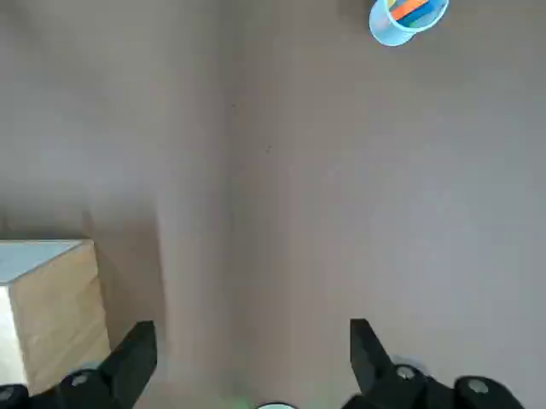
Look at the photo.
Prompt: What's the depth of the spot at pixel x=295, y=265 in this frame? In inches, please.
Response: 25.6 in.

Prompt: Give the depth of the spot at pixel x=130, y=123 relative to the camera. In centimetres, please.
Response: Maybe 59.9 cm.

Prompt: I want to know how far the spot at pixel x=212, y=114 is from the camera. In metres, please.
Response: Maybe 0.591 m.

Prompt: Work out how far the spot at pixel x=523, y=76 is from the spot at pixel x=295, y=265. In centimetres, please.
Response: About 51.9 cm apart.

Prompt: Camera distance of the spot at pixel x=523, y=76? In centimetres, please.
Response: 55.9 cm, roughly.

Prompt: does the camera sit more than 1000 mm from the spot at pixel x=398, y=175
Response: No.

